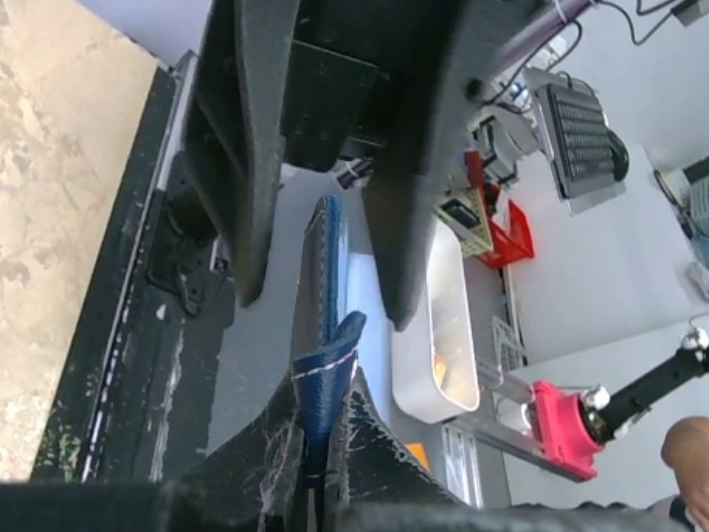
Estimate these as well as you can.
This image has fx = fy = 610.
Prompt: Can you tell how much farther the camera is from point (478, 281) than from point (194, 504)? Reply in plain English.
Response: It's 3.179 m deeper.

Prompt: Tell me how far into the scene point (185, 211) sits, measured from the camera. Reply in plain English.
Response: It's about 0.677 m away.

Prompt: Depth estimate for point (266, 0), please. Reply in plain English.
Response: Looks like 0.166 m.

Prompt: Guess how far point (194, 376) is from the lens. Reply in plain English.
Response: 0.620 m.

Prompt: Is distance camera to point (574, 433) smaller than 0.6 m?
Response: no

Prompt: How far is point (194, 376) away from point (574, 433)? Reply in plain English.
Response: Around 0.736 m.

